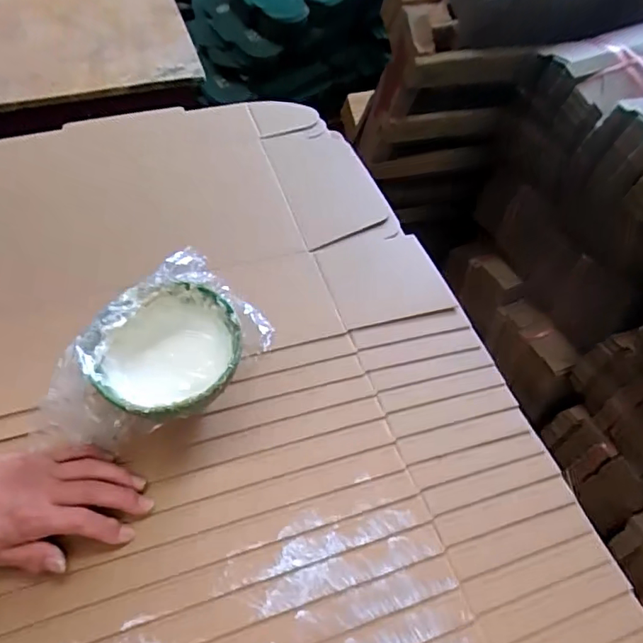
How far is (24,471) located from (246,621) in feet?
0.72

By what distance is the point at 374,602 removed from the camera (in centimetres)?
40.2

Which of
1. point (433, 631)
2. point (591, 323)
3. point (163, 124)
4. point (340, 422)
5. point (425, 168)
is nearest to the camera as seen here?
point (433, 631)

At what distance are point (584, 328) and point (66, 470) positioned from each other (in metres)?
0.93

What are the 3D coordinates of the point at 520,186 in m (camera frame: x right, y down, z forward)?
(0.421, -0.285, 1.084)

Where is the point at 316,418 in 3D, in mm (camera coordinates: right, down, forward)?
(-4, 93, 492)

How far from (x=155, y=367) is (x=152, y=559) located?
6.46 inches

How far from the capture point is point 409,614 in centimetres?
39.8

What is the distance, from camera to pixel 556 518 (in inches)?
17.79

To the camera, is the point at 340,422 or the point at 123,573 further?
the point at 340,422

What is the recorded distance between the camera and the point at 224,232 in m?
0.98

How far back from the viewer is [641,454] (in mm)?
846

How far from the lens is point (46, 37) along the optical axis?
0.94 metres

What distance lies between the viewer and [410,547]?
428 mm

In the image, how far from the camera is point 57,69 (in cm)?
91.0

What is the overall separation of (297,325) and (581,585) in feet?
1.38

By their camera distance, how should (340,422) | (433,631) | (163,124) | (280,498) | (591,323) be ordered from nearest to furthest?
(433,631)
(280,498)
(340,422)
(163,124)
(591,323)

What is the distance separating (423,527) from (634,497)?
64.1cm

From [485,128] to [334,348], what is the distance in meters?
0.81

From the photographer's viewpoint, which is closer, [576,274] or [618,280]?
[618,280]

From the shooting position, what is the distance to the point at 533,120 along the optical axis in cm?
98.3

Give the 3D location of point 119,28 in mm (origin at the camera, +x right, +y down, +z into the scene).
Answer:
(-390, -565, 991)
